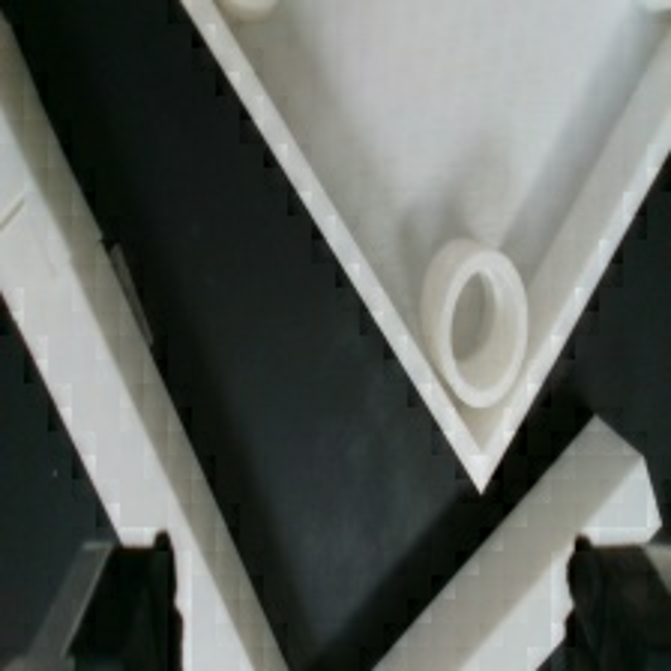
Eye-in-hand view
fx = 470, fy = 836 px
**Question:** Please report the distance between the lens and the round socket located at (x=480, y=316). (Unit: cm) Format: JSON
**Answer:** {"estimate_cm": 19.8}

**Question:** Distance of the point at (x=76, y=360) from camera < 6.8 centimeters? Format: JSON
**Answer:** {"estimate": false}

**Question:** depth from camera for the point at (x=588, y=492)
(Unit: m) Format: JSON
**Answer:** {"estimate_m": 0.195}

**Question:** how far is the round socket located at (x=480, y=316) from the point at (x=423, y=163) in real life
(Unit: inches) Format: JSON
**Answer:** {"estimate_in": 1.7}

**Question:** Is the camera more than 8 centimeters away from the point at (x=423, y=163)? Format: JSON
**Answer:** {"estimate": true}

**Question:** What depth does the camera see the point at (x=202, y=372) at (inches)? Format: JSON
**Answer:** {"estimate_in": 7.5}

